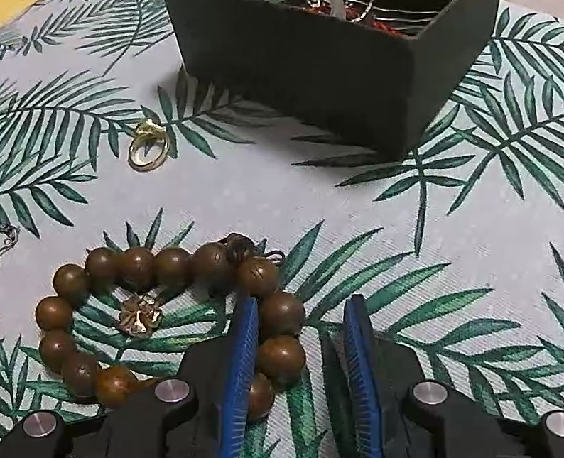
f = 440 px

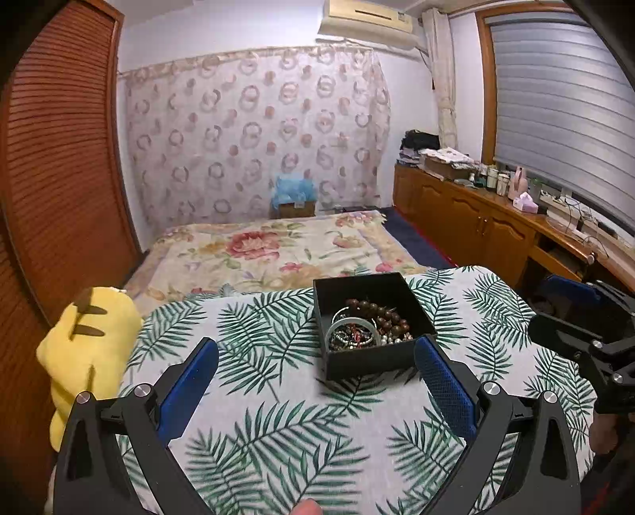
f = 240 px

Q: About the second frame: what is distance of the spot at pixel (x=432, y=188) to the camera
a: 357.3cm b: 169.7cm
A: b: 169.7cm
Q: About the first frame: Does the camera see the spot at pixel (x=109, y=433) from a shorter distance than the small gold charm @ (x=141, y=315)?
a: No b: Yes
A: b: Yes
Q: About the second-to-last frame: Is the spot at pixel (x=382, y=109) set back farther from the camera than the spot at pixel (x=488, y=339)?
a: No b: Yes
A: b: Yes
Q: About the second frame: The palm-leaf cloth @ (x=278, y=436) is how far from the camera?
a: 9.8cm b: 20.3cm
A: b: 20.3cm
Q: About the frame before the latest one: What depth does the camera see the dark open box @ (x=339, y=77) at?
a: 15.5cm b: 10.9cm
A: a: 15.5cm
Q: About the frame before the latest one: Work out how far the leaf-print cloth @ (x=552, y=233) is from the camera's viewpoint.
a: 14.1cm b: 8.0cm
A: a: 14.1cm
